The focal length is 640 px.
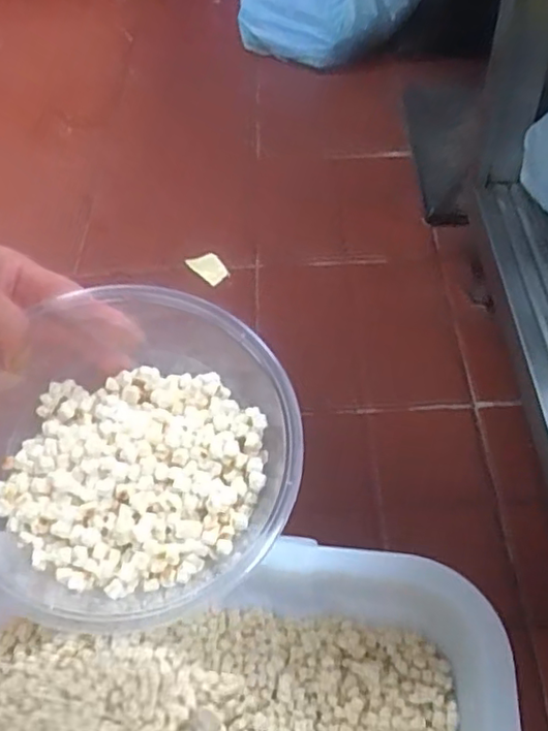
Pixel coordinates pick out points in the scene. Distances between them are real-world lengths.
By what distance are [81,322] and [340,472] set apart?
1.944 feet

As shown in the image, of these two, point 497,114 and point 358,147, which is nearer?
point 497,114

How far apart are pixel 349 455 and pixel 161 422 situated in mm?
562

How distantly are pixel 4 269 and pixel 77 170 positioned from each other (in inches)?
45.77

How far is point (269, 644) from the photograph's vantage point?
1.521 ft

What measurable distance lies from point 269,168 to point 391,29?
42.1 centimetres

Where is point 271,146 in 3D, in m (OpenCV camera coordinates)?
(-0.003, -0.438, 1.316)

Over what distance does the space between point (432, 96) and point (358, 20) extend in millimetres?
288

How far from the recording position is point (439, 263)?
106.3cm

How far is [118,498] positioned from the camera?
0.321 m

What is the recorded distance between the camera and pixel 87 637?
455 millimetres

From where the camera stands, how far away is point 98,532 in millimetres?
320

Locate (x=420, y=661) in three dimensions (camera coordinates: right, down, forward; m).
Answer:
(0.104, 0.210, 0.442)

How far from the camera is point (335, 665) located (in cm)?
45.6

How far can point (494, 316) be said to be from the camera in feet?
3.150

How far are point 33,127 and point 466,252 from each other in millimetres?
1005

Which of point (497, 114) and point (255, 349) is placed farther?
point (497, 114)

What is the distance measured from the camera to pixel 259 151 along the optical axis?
1.333m

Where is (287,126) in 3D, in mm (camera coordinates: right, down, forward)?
(30, -478, 1317)

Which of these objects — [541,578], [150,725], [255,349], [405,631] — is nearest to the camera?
[255,349]

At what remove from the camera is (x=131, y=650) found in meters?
0.442

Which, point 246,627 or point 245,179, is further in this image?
point 245,179

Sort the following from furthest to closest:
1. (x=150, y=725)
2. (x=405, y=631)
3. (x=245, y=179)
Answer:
(x=245, y=179)
(x=405, y=631)
(x=150, y=725)
